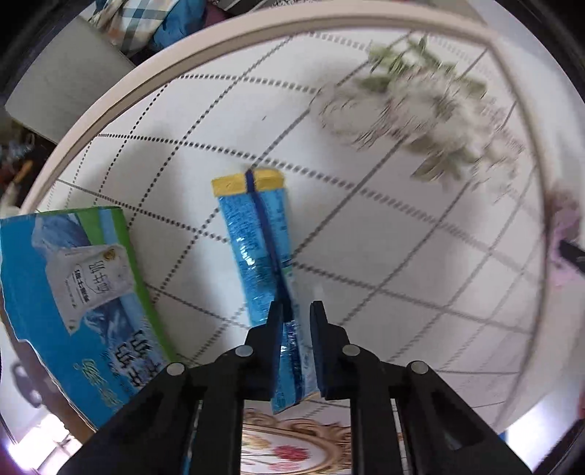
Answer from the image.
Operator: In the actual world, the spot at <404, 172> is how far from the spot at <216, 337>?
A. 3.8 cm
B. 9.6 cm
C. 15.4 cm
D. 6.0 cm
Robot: C
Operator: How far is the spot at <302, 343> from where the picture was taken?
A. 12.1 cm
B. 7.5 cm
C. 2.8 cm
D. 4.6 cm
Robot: A
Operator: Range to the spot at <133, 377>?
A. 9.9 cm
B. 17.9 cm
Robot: A
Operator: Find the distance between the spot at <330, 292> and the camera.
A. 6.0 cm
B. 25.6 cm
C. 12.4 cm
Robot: C
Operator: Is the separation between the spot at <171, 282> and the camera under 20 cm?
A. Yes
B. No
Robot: A
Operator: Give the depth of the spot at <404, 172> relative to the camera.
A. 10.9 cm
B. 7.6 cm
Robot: A
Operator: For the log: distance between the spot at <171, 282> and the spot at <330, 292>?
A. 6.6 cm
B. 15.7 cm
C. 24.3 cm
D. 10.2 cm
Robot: D
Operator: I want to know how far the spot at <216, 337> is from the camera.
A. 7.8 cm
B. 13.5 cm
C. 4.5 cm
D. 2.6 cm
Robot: B
